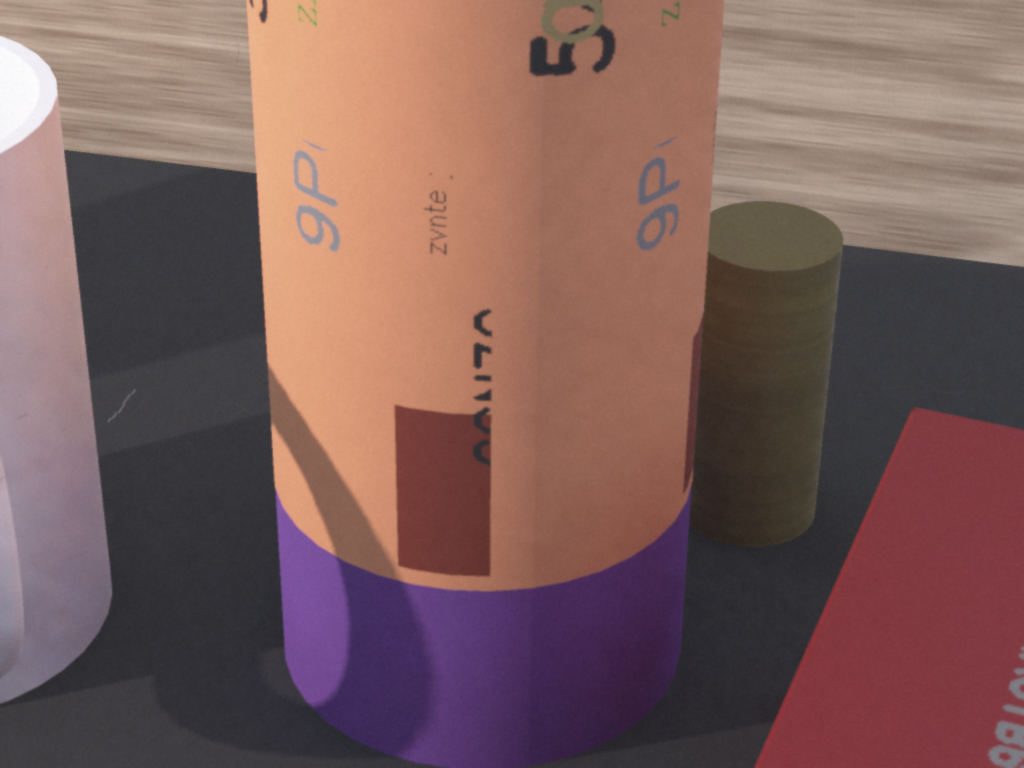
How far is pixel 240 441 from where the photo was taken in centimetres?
47.4

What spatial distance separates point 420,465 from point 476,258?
0.040 m

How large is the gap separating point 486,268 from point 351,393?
3.5 cm

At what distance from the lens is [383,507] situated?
1.184 ft

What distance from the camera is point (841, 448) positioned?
474 millimetres

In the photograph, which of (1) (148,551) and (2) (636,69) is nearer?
(2) (636,69)

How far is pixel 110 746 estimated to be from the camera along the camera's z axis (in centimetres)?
39.1

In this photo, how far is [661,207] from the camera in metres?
0.340

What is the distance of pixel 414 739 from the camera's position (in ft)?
1.265

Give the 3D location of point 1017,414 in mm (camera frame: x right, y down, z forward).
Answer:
(113, 7, 487)

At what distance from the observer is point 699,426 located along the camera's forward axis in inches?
17.15

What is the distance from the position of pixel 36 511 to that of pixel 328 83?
0.109m

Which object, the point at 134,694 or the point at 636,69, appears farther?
the point at 134,694

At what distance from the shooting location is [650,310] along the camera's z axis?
1.146 ft

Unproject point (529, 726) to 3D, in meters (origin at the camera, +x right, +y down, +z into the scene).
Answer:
(0.003, 0.060, 0.383)

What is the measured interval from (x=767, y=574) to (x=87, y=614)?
13.4 centimetres

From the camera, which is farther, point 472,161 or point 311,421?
point 311,421

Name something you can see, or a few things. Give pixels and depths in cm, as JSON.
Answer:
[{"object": "cylinder", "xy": [763, 371], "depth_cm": 42.1}]
